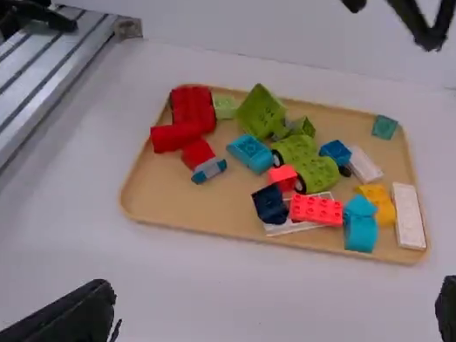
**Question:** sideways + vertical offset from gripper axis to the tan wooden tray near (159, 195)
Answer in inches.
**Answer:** Left by 5.7 in, down by 5.4 in.

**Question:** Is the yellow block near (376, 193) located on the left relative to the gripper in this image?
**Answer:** nope

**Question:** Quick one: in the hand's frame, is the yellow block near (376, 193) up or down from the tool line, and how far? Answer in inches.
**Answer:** Down by 5.8 in.

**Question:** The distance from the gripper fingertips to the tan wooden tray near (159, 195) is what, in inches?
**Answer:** About 14.0 in.

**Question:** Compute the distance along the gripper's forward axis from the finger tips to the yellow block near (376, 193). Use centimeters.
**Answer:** Approximately 32.0 cm.

